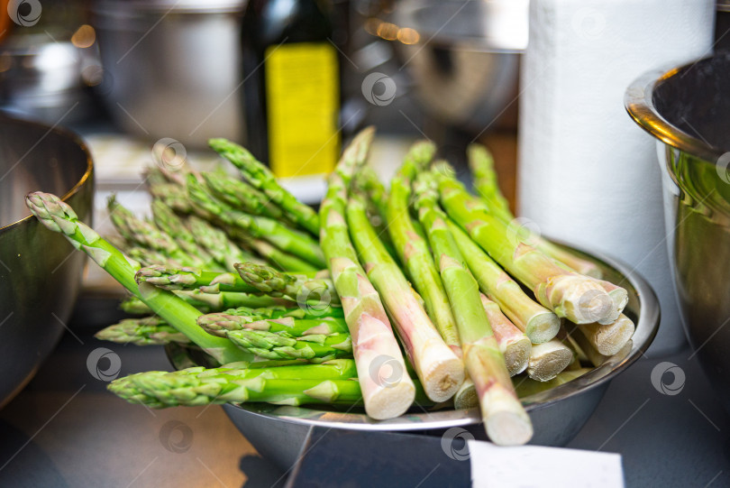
Depth to the asparagus spear at (362, 299), please. In mm, please. Roughly is fine. Answer in JSON.
Answer:
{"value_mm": 533}
Could you estimate how far the yellow label on bottle is from the camera? In mm, please. Roughly is fine. Answer in JSON.
Answer:
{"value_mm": 920}
does the camera sit more than 600 mm from the stainless steel bowl at (539, 406)
Answer in JSON.
Answer:
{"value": false}
What's the as-the-crow-flies distance from the asparagus spear at (362, 299) to the yellow label on bottle at (302, 108)? In mm, please. Roughly is fine. Answer in JSON.
Answer:
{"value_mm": 419}
Say how far the stainless steel bowl at (539, 406) is from the surface at (728, 367). In mm, please. Roughly is fine. Answer in JSON.
Answer:
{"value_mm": 104}
